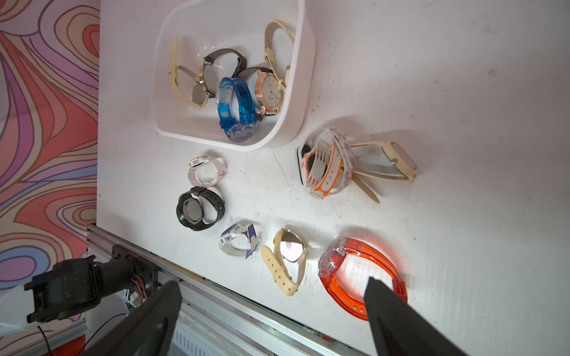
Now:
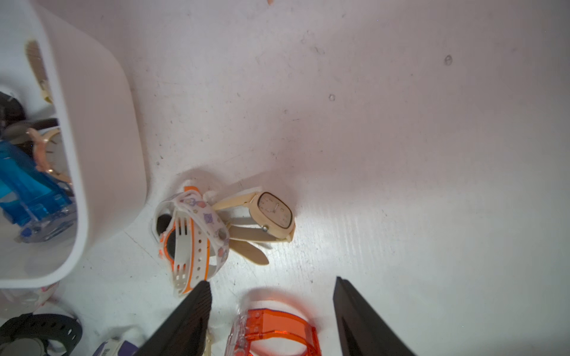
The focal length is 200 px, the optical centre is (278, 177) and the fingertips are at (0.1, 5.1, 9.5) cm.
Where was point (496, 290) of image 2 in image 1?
out of view
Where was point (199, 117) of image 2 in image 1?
[356, 80]
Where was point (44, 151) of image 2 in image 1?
[260, 85]
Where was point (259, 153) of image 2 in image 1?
[398, 113]
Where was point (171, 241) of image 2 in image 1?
[311, 159]
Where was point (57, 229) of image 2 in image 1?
[243, 137]
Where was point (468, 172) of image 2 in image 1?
out of view
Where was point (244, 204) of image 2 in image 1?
[379, 143]
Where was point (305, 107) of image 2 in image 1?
[458, 79]
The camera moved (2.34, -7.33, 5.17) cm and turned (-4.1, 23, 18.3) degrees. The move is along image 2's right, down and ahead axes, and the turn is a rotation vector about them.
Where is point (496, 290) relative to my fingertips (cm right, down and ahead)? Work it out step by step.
Same point in image 1: out of view, so can't triangulate
Estimated depth ≈ 15.5 cm
Right of the camera ≈ 17.0 cm
Down from the camera ≈ 8.2 cm
Offset = (right, down, depth) - fingertips = (17.0, 8.2, 15.5) - (0.1, 5.1, 9.5) = (16.9, 3.1, 6.0) cm
If I closed now, would that point be between the fingertips? no
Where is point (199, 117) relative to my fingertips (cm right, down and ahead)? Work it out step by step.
Same point in image 1: (356, 80)
Lens distortion: small
Without the rotation = (356, 80) rotated by (4.1, -23, -18.3) degrees = (239, 59)
Disparity in y = 59 - 117 = -58 px
Pixels from centre = 59 - 177 = -118 px
Depth = (focal length · move down - pixels from centre · move ahead) / disparity = (200 · (-7.33) - (-118) · 5.17) / (-58) = (-1466 - (-610.06)) / (-58) = -855.94 / (-58) = 14.8 cm
Right of the camera ≈ -5.8 cm
Down from the camera ≈ -4.2 cm
Offset = (right, down, depth) - fingertips = (-5.8, -4.2, 14.8) - (0.1, 5.1, 9.5) = (-5.9, -9.3, 5.3) cm
If I closed now, would that point be between the fingertips? no
